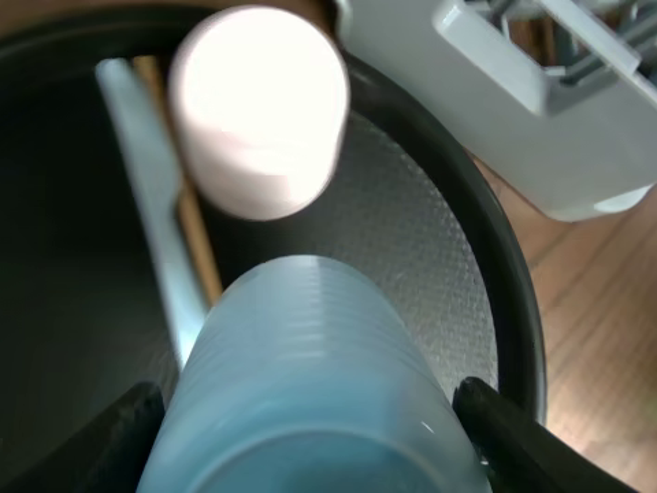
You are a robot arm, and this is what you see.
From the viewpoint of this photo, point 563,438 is 25.0 centimetres away.
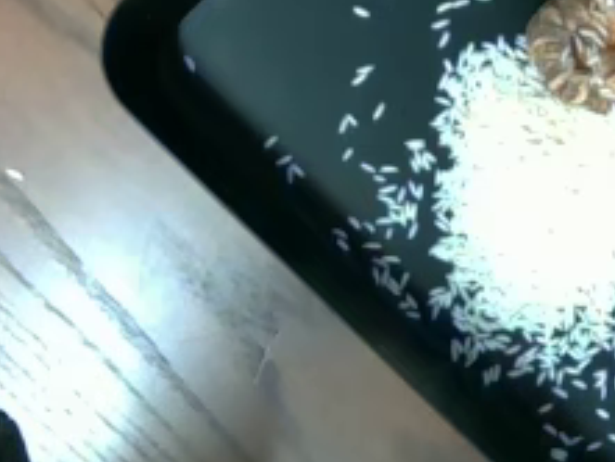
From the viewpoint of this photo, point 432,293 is 34.5 centimetres away.
